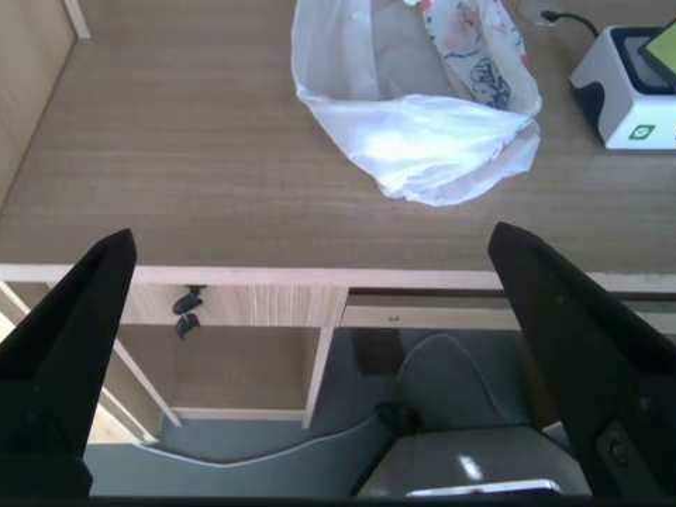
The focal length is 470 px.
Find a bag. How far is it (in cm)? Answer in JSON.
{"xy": [416, 85], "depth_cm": 50.2}
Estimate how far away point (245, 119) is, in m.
0.476
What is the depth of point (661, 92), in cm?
42.5
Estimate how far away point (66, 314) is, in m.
0.095
